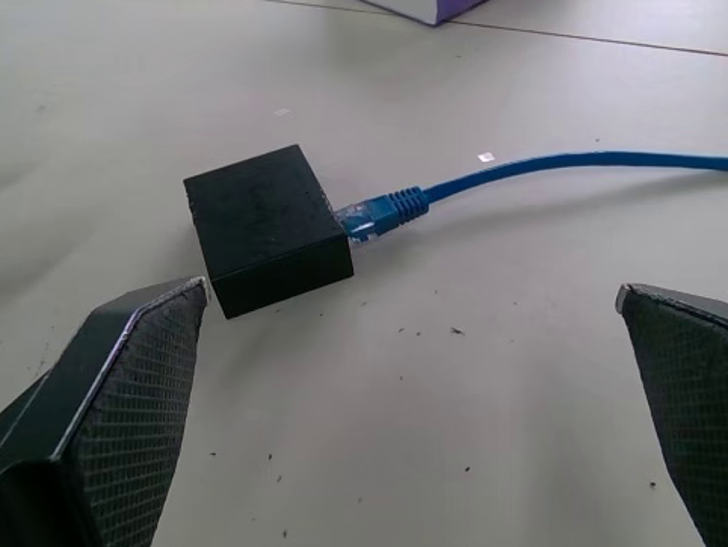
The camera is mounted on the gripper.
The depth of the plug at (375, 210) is 189 millimeters.
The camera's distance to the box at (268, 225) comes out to 182 millimeters.
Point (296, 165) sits 201 millimeters from the camera.
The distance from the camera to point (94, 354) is 68 millimeters.
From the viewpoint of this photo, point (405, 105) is 248 millimeters away.
